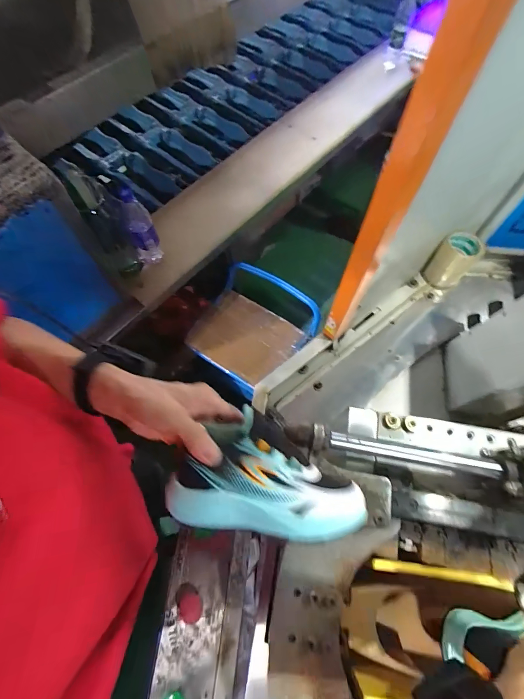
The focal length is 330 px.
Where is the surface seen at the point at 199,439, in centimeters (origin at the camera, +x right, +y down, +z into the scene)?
(-6.1, 8.8, 31.9)

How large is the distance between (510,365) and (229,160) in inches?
40.78

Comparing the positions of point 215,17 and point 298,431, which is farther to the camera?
point 215,17

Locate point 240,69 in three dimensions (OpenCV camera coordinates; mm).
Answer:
(-103, -1339, 1562)

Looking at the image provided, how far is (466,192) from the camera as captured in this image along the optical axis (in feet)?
2.442

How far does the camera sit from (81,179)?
705mm

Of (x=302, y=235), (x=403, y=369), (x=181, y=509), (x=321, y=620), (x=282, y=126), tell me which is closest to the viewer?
(x=181, y=509)

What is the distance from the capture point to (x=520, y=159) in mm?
678

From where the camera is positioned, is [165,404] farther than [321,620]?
No

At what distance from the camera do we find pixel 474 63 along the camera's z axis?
0.292 meters

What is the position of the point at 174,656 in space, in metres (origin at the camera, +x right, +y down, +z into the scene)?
(-0.143, 0.503, 0.536)

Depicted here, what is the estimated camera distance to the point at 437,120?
34.1cm

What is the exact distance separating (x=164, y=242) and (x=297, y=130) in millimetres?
715

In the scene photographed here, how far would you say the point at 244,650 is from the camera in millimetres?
556

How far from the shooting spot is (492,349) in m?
0.648

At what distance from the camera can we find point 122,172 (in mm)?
1312

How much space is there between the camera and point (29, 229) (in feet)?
2.008

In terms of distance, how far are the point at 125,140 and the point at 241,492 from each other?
1.558 metres

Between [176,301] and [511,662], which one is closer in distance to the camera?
[511,662]

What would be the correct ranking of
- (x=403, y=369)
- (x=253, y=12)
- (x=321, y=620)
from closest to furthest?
(x=321, y=620), (x=403, y=369), (x=253, y=12)

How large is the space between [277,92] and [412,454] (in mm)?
1787

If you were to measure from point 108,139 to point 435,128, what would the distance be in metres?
1.435

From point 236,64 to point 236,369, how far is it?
1480 millimetres
